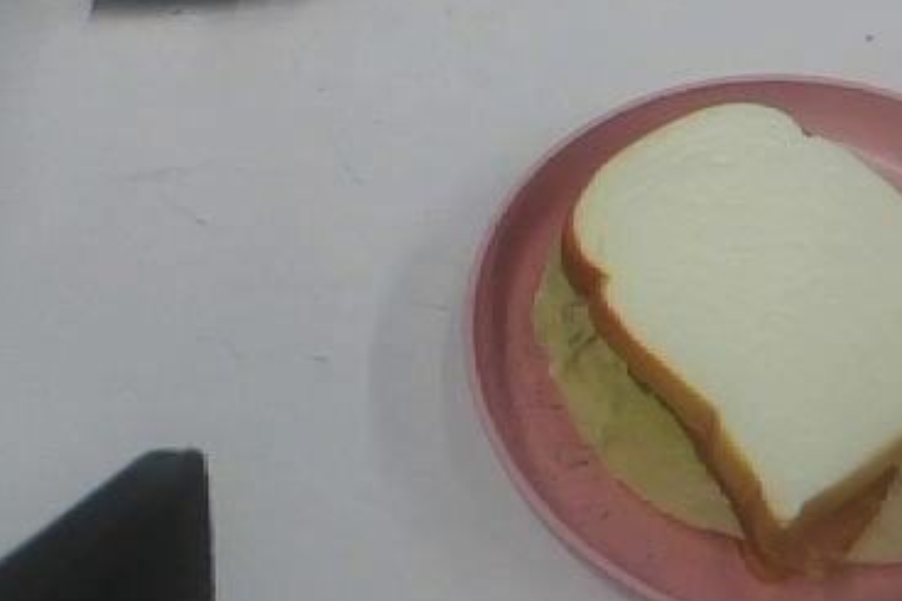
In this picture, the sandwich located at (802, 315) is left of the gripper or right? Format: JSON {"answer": "right"}
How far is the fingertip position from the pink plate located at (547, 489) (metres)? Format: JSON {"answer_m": 0.26}
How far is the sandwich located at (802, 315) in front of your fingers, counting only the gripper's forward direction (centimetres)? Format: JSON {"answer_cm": 22}
